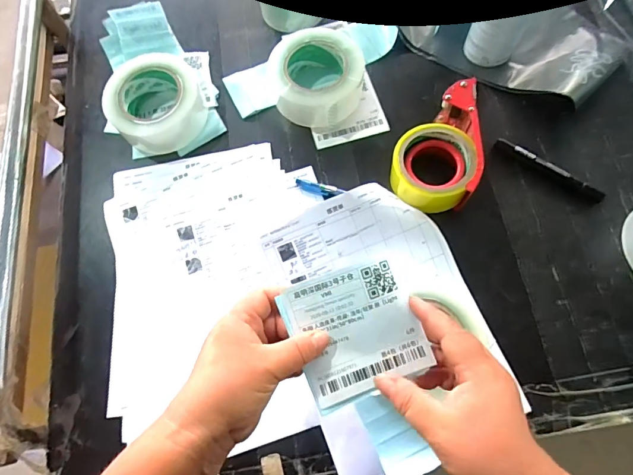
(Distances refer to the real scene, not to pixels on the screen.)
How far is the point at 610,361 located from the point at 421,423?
11.44 inches

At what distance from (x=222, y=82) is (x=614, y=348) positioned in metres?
0.593

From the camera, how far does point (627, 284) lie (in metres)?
0.451

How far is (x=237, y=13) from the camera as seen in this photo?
615mm

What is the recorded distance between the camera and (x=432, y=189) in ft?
1.503

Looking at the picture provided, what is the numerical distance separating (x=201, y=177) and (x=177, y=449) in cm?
34.7

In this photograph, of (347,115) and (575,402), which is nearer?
(575,402)

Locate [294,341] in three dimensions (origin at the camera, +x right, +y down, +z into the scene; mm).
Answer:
(-17, 79, 299)

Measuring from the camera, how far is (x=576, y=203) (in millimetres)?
485

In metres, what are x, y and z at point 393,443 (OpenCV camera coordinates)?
(0.080, 0.212, 0.404)

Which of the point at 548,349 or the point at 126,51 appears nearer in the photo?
the point at 548,349

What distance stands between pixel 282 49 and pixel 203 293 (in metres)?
0.334

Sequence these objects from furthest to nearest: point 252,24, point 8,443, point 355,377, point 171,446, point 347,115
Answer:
point 252,24 > point 347,115 > point 8,443 > point 355,377 > point 171,446

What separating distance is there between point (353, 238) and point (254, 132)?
216 mm

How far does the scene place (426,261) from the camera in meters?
0.460

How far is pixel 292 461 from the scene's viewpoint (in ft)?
1.357

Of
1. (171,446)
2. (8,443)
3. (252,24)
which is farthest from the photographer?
(252,24)

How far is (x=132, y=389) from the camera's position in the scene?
45.0 cm

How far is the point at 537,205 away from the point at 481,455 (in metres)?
0.337

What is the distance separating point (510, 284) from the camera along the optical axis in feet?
1.508

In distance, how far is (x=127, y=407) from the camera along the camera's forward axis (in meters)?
0.441

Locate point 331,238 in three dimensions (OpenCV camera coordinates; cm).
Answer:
(1.7, 0.2, 46.1)

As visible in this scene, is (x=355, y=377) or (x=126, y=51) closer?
(x=355, y=377)
